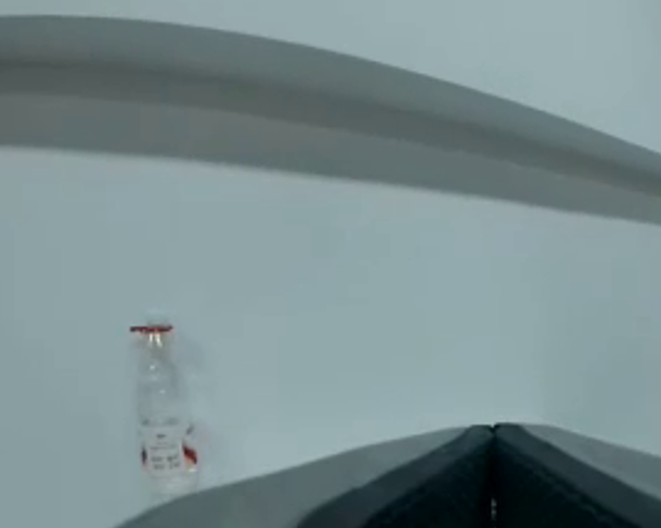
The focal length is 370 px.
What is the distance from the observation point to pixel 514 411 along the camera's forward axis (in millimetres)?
728

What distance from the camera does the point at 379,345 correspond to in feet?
2.288

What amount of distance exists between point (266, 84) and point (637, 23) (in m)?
0.969

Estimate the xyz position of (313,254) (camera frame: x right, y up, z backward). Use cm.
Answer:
(-3.0, 1.7, -68.8)

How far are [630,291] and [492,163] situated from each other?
56.2 centimetres

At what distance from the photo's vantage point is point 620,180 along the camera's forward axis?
797mm

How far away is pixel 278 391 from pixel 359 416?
0.504 feet

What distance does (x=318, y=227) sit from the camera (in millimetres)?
691

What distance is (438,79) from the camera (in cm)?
56.0

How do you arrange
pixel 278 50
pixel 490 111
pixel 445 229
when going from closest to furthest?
pixel 278 50, pixel 490 111, pixel 445 229

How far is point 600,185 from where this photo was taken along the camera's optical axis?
0.787 m

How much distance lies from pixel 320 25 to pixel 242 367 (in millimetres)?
558

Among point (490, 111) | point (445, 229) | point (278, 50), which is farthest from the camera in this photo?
point (445, 229)

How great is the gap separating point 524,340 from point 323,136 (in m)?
0.604

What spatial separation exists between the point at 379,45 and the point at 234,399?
2.047ft

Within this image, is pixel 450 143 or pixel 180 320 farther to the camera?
pixel 450 143

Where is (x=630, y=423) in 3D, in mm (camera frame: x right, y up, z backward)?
(814, -492, -778)

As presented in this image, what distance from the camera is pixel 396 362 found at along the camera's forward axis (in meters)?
0.700

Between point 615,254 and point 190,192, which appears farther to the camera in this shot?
point 615,254

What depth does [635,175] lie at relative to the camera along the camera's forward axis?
0.798 metres

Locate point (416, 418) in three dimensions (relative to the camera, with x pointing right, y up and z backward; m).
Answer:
(0.153, -0.308, -0.700)

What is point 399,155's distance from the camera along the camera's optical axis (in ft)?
2.345

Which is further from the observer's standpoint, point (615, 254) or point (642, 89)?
point (615, 254)
